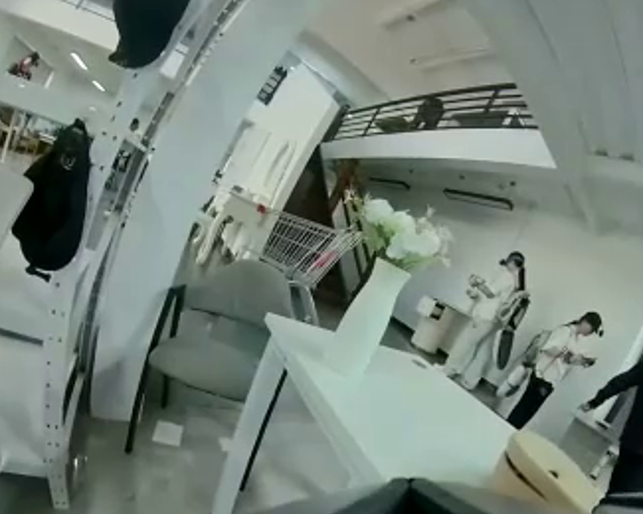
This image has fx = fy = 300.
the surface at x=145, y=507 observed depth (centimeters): 72.6
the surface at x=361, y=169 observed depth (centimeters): 557.3
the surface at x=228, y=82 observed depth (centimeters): 99.1
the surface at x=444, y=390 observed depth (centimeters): 70.9
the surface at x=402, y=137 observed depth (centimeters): 444.9
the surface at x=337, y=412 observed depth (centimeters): 39.4
